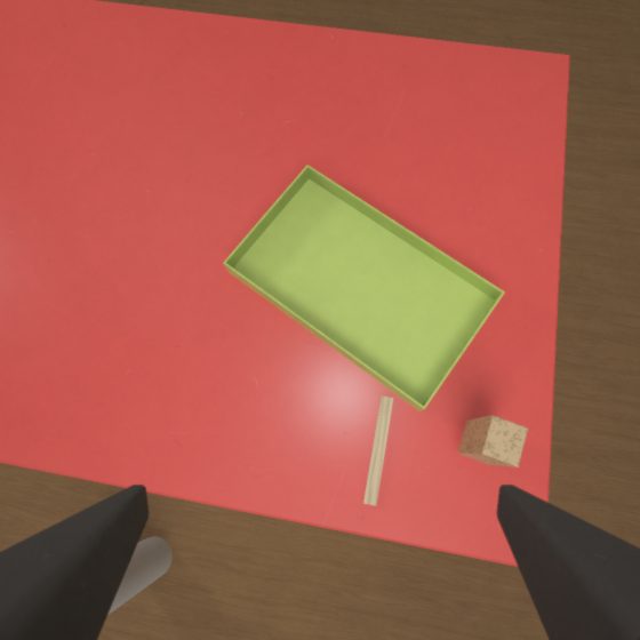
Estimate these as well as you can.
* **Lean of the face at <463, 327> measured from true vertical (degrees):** 90
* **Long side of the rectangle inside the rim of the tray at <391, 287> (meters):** 0.22
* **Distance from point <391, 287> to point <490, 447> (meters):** 0.17
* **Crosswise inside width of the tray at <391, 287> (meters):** 0.12
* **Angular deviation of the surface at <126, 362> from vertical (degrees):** 90
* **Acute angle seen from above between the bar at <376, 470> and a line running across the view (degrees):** 79
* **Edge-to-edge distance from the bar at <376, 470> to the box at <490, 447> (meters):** 0.06
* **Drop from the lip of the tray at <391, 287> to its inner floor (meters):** 0.02
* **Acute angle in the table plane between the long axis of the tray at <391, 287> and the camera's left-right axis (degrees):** 37
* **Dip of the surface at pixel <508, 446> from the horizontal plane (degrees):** 0
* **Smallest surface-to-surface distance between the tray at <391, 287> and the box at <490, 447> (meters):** 0.04
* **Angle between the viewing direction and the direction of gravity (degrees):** 16
